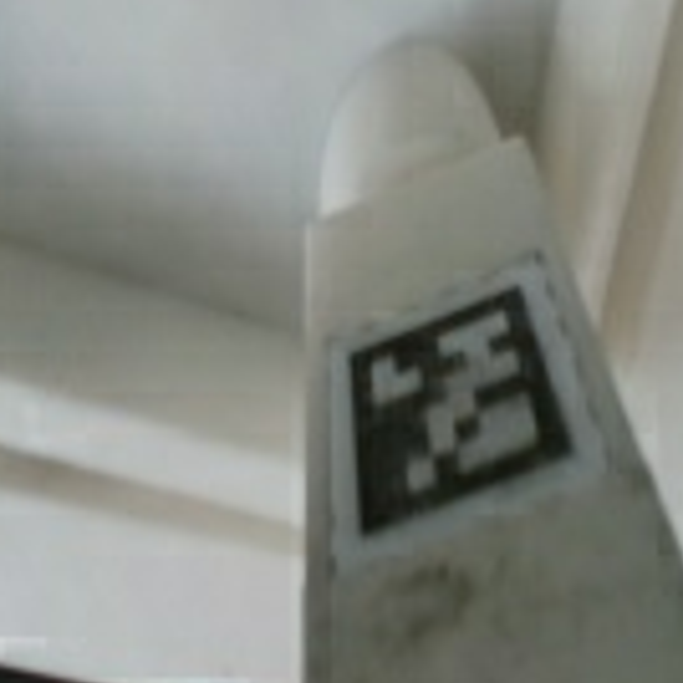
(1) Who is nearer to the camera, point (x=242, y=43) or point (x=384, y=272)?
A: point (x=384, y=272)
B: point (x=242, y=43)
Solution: A: point (x=384, y=272)
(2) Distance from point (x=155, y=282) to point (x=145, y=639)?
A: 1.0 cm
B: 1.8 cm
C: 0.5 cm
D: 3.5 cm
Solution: D: 3.5 cm
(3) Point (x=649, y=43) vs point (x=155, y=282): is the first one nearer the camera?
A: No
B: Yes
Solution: B: Yes
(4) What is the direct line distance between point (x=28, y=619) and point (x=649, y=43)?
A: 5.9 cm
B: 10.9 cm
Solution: B: 10.9 cm
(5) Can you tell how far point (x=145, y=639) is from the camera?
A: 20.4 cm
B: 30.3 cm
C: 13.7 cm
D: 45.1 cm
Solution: C: 13.7 cm
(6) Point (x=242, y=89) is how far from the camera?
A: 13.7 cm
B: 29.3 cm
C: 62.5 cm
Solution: A: 13.7 cm
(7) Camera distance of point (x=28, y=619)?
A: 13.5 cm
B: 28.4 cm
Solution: A: 13.5 cm
